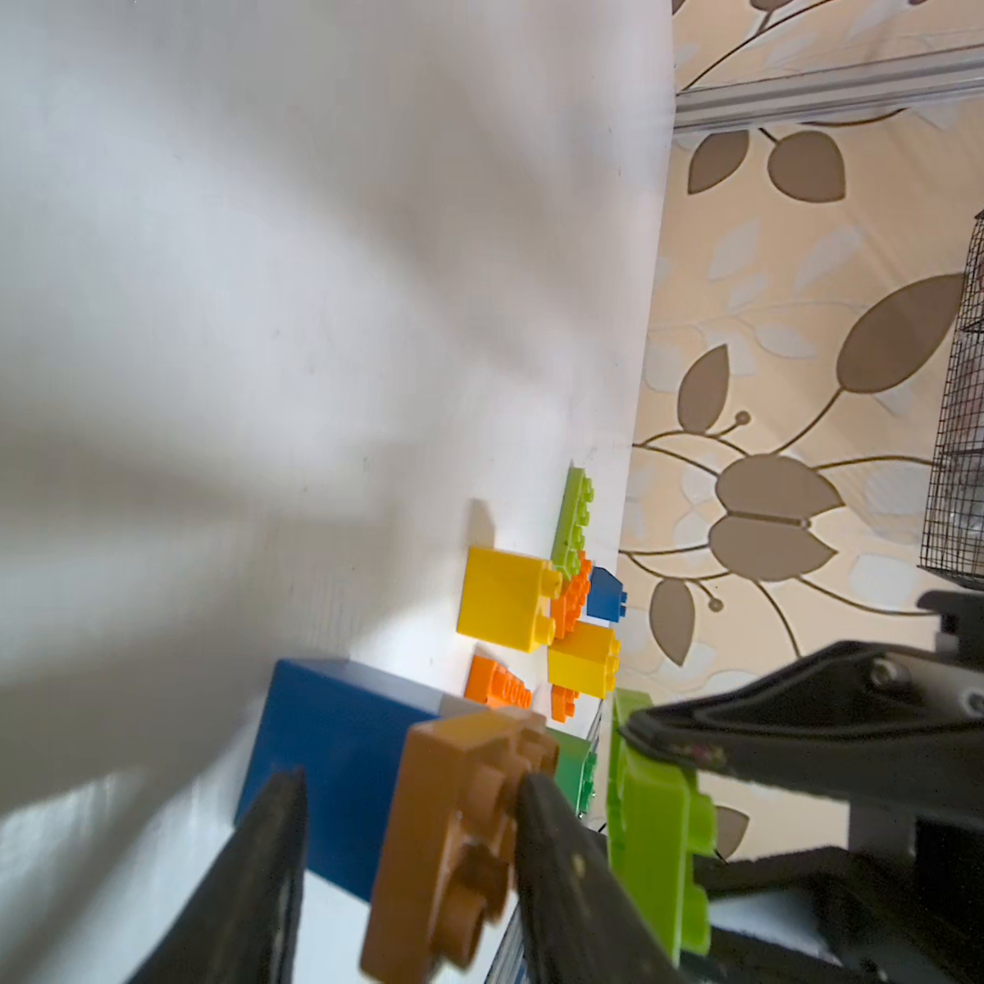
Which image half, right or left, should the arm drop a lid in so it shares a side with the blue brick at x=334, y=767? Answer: left
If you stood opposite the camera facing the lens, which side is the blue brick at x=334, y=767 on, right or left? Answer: right
